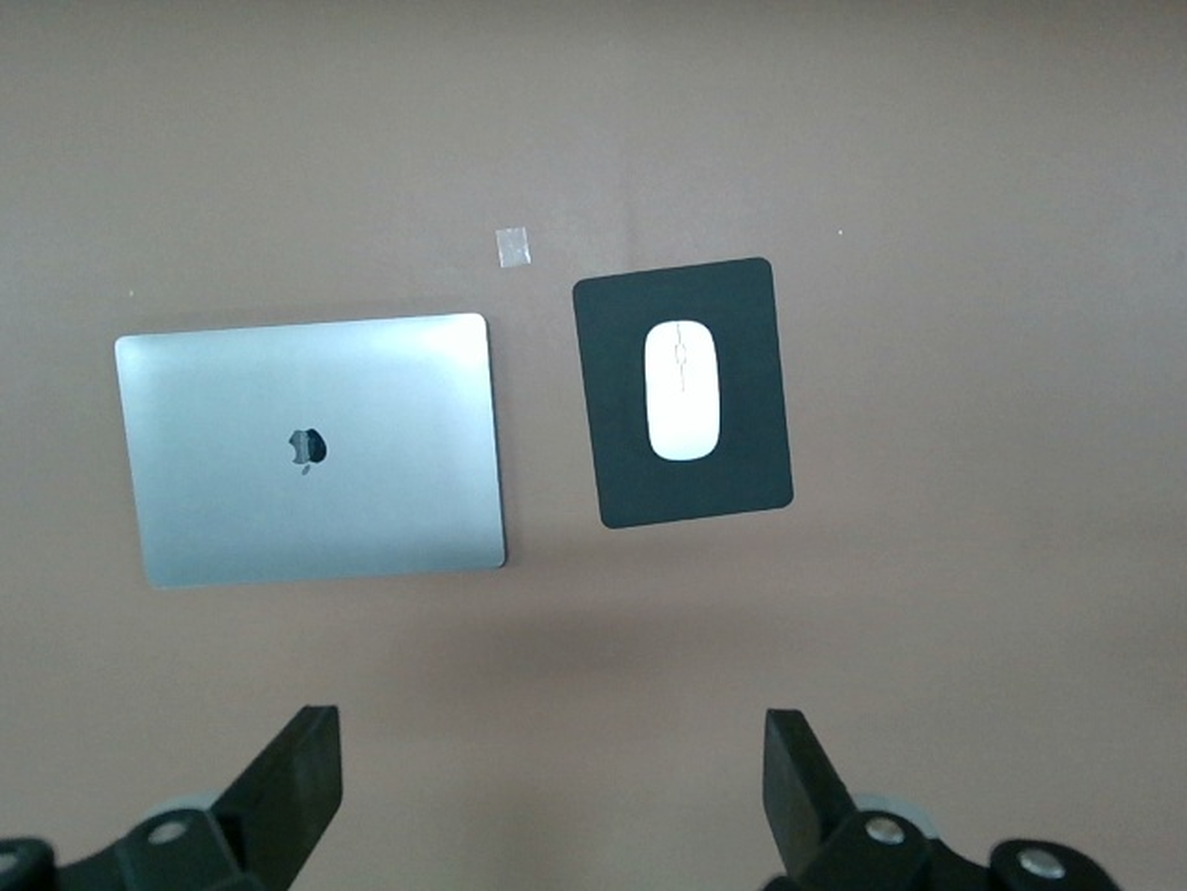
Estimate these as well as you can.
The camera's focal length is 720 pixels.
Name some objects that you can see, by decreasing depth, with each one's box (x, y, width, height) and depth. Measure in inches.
1. black mouse pad: [573, 258, 221, 269]; 23.8 in
2. white computer mouse: [644, 319, 76, 141]; 23.4 in
3. silver laptop: [115, 314, 389, 274]; 23.3 in
4. clear tape piece: [495, 226, 35, 43]; 22.9 in

